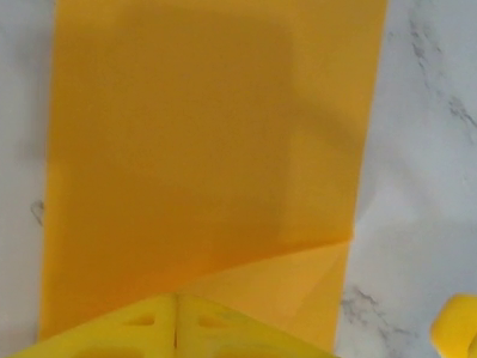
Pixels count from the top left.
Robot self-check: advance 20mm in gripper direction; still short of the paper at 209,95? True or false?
True.
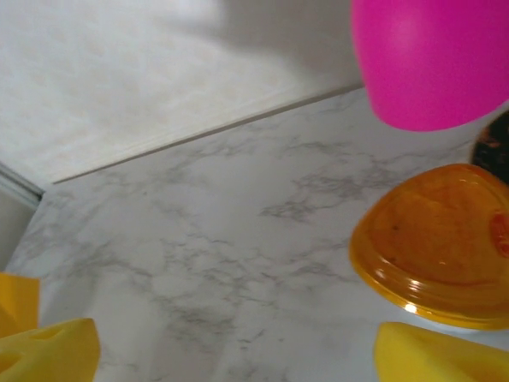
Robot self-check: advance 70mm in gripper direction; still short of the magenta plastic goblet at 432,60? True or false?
True.
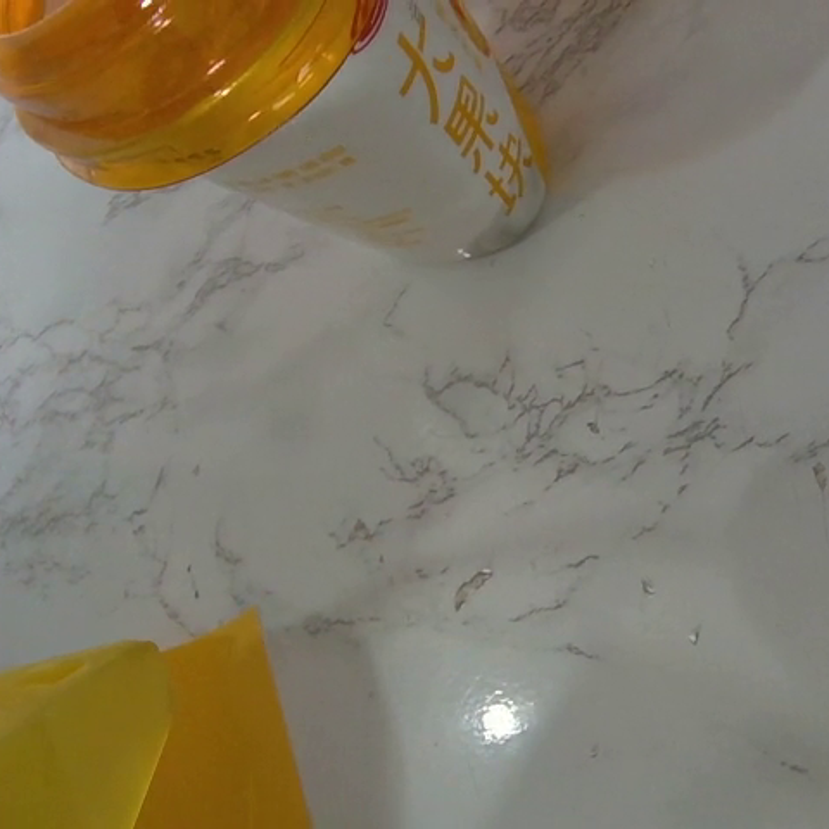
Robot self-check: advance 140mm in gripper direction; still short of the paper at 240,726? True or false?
False.
